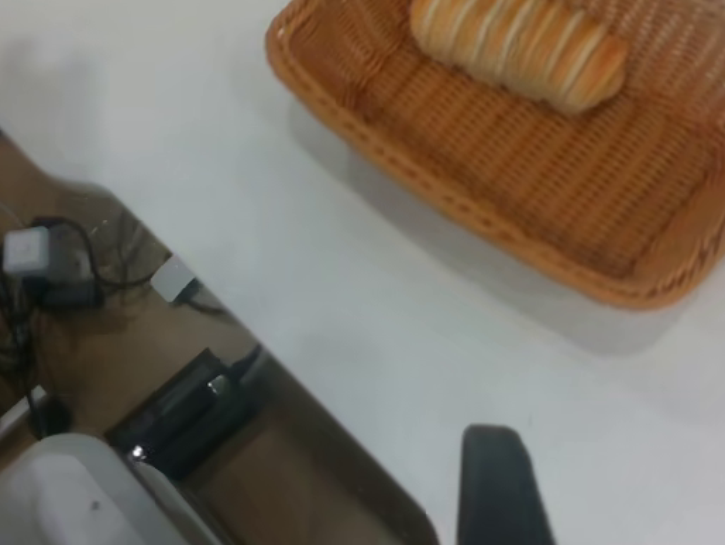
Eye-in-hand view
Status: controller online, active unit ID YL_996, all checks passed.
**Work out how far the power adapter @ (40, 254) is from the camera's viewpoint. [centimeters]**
around 140.4 centimeters

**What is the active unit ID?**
The active unit ID is YL_996.

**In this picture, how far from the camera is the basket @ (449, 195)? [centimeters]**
around 48.2 centimeters

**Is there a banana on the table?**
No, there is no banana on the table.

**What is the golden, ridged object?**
It is a piece of bread or pastry.

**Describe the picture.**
A golden pastry sits in a brown woven basket on a white tabletop, with cables and dark devices visible below the table's edge and a dark gripper finger at the bottom.

